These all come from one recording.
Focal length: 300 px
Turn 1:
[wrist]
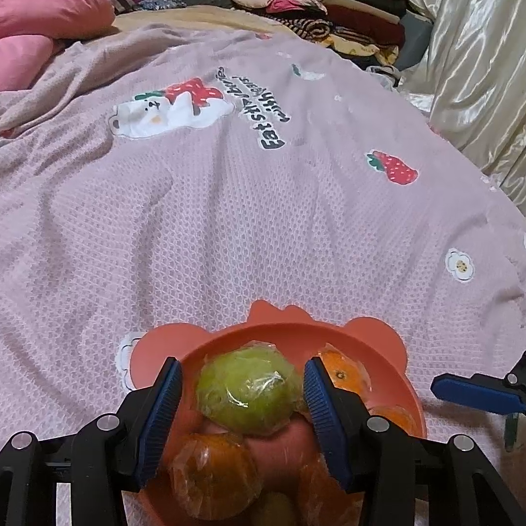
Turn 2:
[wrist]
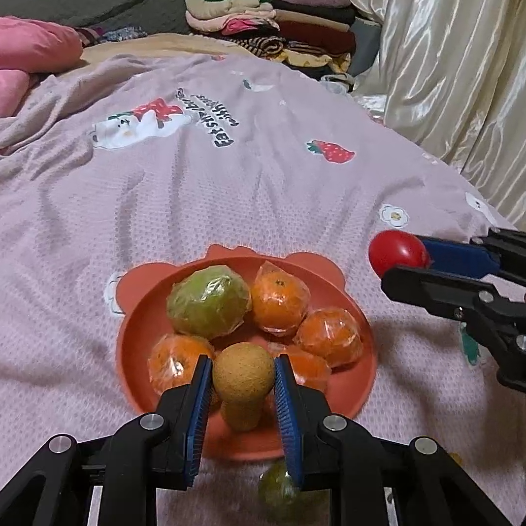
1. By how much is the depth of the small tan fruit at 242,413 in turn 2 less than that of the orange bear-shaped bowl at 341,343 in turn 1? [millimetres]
26 mm.
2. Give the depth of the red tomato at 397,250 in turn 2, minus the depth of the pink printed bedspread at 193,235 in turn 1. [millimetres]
-63 mm.
